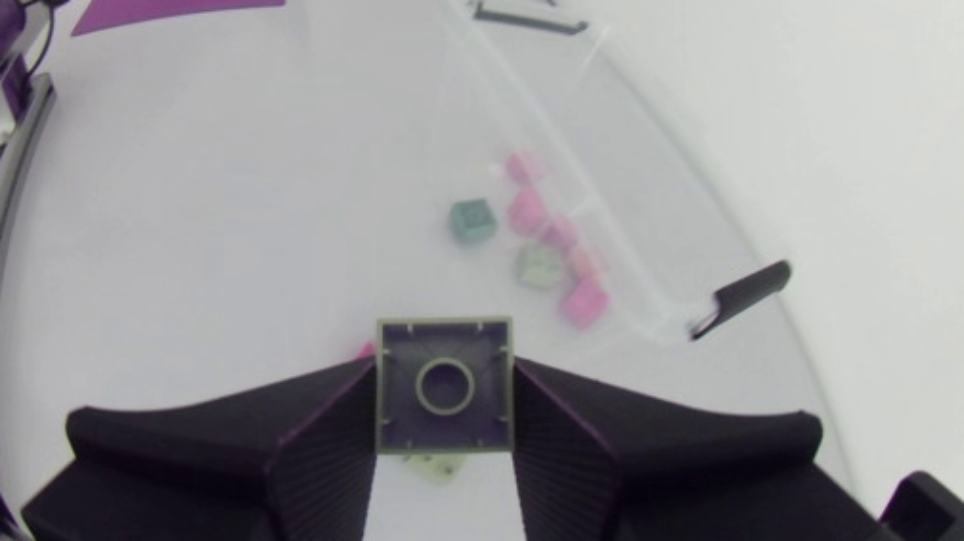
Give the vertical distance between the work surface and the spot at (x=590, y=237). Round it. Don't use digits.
Seven inches.
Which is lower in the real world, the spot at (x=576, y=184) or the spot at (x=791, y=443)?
The spot at (x=576, y=184).
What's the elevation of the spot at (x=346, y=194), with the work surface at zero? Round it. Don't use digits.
Zero inches.
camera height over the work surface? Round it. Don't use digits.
Twelve inches.
